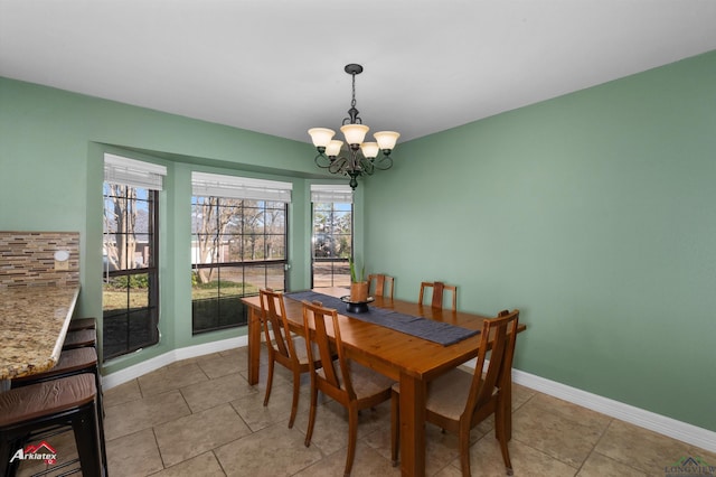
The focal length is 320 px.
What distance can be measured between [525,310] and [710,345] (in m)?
1.13

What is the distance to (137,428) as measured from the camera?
87.4 inches

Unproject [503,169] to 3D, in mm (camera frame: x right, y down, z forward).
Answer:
(1381, -651, 3049)

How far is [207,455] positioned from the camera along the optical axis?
1.97m

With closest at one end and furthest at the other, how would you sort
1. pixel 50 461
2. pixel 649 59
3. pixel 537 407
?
pixel 50 461
pixel 649 59
pixel 537 407

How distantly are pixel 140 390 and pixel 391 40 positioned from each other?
10.9 feet

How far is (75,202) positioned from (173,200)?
88 cm

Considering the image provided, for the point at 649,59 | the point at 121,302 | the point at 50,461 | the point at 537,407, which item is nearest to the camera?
the point at 50,461

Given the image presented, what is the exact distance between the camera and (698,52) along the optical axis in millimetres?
2053

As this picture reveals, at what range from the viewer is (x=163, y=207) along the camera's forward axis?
3.32 m

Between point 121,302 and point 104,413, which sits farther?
point 121,302

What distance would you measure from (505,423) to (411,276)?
2036mm

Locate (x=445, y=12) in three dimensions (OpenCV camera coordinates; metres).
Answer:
(0.46, -1.18, 1.69)

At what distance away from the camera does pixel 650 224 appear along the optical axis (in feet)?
7.41

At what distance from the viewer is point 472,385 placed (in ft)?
5.28

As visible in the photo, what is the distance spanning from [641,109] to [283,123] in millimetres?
2970

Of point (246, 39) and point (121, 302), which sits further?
point (121, 302)

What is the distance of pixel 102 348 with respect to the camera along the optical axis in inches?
110

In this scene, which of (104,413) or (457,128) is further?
(457,128)

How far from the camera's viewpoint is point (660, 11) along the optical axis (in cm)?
168

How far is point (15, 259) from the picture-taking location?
2.33 m

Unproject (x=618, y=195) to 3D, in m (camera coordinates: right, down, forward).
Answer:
(1.93, -0.32, 2.39)

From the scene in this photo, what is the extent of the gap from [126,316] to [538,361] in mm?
3826
